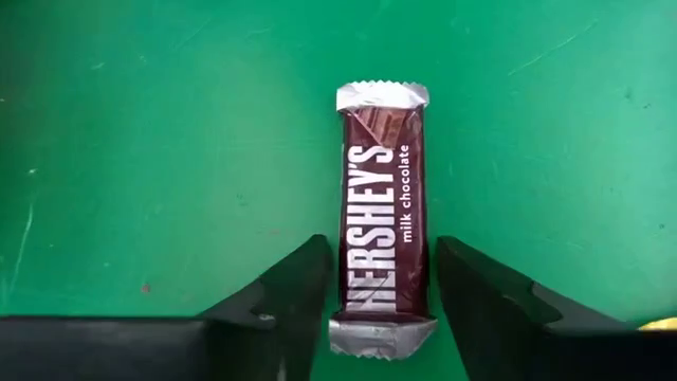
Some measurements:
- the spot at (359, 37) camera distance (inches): 4.9
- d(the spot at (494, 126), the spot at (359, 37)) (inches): 2.2
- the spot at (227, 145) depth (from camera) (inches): 4.5
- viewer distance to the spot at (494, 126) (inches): 4.5
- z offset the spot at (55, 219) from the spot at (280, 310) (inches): 1.9
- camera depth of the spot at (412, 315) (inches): 3.6
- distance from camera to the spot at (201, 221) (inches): 4.3
